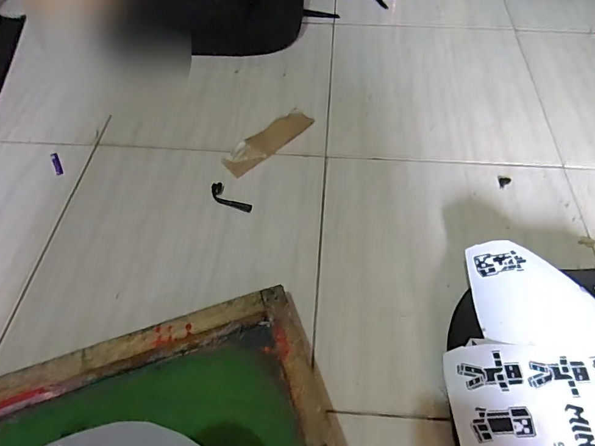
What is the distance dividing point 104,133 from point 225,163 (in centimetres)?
24.6

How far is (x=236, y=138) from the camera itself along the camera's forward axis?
74.0 centimetres

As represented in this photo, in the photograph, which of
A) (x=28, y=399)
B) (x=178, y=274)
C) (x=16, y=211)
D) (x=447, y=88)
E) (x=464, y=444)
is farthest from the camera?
(x=447, y=88)

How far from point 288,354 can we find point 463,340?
0.685ft

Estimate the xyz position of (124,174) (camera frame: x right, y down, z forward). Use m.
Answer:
(-0.290, -0.081, 0.688)

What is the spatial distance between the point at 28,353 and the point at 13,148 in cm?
39.2

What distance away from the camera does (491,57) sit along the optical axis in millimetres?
814

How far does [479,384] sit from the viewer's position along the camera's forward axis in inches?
17.24

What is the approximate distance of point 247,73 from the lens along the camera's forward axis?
826 millimetres

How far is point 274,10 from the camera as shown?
848 mm

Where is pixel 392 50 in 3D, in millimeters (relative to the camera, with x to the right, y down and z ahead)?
(199, -360, 830)

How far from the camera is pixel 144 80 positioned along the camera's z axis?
0.815 meters

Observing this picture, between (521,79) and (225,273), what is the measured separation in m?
0.680

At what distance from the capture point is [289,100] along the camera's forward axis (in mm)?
781

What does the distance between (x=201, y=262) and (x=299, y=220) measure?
6.22 inches

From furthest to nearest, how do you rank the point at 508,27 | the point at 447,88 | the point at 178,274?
1. the point at 508,27
2. the point at 447,88
3. the point at 178,274

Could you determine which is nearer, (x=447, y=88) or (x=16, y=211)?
(x=16, y=211)

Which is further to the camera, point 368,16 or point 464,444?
point 368,16

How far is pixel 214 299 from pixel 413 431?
29.4 cm

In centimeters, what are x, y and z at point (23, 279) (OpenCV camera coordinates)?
(-38.1, 7.9, 57.8)

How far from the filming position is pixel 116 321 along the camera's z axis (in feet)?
1.778

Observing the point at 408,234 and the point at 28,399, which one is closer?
the point at 28,399

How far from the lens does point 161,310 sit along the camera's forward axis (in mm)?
548
